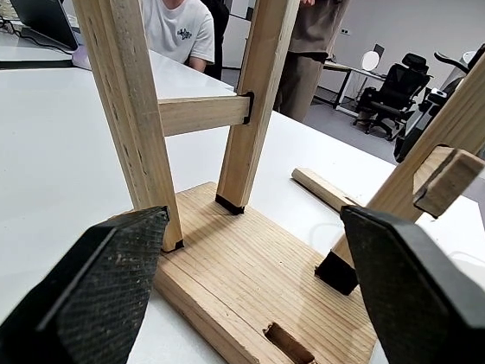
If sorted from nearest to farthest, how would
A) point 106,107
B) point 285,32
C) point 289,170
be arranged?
point 106,107 < point 285,32 < point 289,170

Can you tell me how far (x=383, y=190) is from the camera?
19.7 cm

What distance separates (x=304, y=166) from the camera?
50.1 cm

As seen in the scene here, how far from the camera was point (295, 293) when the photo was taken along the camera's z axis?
0.220 meters

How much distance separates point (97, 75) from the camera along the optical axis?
0.511ft

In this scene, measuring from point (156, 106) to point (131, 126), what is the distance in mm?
18

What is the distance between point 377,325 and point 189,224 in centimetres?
21.1

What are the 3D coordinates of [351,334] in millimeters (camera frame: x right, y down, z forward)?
(86, 120, 200)

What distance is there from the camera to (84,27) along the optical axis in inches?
5.64

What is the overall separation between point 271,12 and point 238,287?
0.757ft

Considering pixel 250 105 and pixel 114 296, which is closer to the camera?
pixel 114 296

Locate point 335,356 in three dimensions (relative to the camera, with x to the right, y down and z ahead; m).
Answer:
(0.066, 0.125, 0.181)

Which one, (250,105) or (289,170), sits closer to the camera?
(250,105)

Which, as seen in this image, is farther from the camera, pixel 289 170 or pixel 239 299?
pixel 289 170

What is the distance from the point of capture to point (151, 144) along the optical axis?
167mm

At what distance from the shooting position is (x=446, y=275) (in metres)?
0.053

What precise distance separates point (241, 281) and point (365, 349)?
106 millimetres

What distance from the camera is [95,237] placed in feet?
0.212

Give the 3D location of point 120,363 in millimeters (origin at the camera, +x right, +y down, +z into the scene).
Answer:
(-31, 47, 66)

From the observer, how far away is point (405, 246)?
0.198 ft

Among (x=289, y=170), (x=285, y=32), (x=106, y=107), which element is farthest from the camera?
(x=289, y=170)

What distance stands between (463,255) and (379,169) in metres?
0.260

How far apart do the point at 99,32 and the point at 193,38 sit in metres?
1.105
